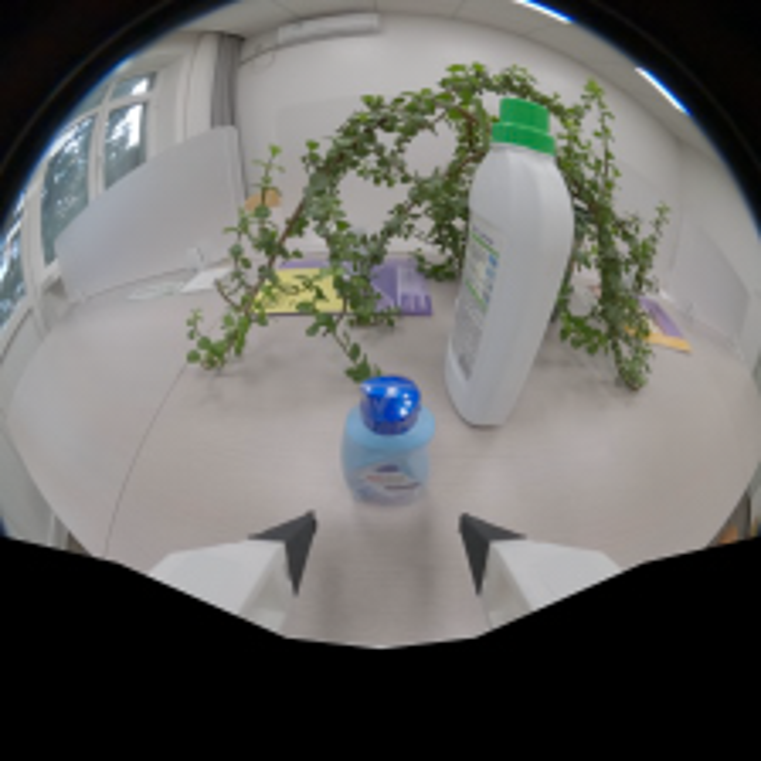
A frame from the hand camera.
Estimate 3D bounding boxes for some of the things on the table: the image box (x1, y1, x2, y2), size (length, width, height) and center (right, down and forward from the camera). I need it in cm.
- blue bottle: [343, 377, 435, 506], [4.9, 2.0, 11.3], [0.3, 4.7, 16.6] cm

